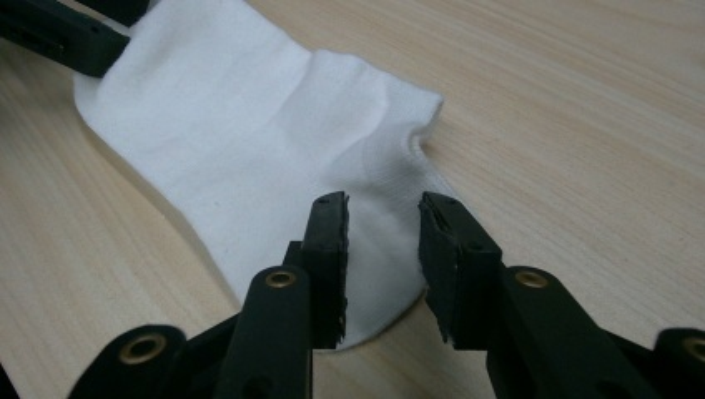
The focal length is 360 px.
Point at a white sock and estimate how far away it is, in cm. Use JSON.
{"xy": [255, 123], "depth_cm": 13.1}
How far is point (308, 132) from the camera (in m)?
0.120
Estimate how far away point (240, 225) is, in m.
0.106
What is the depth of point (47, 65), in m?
0.173
